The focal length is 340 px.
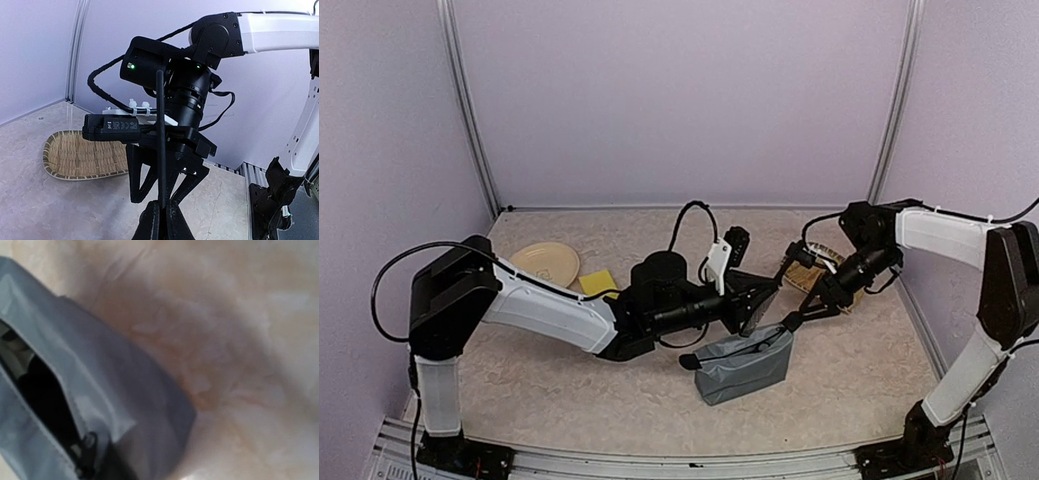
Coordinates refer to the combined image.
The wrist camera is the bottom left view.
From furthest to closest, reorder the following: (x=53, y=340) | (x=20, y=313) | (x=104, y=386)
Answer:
(x=20, y=313)
(x=53, y=340)
(x=104, y=386)

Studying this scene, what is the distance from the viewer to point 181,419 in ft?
0.65

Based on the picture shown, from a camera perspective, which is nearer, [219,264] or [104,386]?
[104,386]

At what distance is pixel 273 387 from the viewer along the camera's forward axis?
18.6 centimetres

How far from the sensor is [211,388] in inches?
8.00

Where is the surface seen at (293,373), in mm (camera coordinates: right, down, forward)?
(75, 7, 181)

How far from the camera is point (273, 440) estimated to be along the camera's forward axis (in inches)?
7.15

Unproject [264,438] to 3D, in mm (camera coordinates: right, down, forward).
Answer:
(60, 45, 184)

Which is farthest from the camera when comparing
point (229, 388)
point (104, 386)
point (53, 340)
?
point (229, 388)

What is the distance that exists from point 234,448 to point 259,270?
0.11m

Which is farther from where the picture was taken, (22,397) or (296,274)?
(296,274)

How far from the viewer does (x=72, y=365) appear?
14.5 cm

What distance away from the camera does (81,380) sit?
0.14m

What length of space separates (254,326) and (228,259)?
47mm

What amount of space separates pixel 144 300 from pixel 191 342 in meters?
0.05

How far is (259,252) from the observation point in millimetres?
199

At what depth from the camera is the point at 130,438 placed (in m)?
0.13

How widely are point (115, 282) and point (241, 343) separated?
0.11 metres

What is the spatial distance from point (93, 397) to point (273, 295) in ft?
0.40

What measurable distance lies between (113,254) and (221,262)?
0.288 ft

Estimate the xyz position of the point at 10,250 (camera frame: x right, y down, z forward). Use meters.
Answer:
(-0.153, -0.113, 0.319)

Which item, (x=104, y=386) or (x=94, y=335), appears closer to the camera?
(x=104, y=386)

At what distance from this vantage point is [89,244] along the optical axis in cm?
26.6
